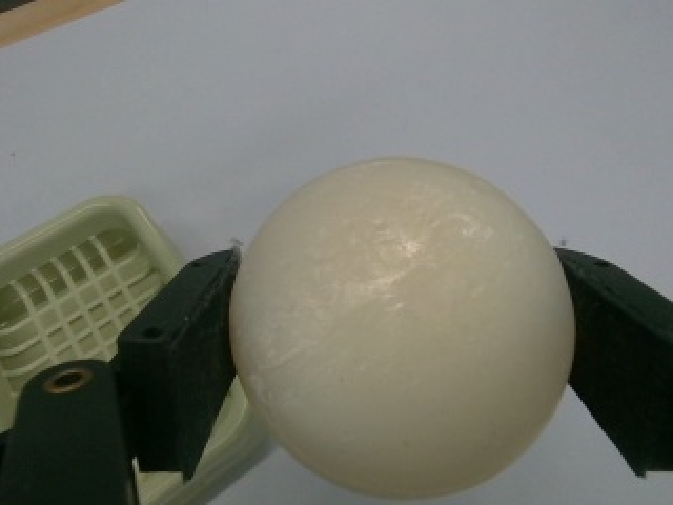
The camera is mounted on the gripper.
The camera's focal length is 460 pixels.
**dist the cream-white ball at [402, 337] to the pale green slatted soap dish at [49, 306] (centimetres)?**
17.6

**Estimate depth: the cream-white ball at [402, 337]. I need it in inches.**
2.8

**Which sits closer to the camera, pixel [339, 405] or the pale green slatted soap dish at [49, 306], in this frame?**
pixel [339, 405]

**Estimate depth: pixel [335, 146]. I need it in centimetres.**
24.8

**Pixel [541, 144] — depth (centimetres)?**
24.7

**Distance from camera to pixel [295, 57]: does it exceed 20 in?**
no

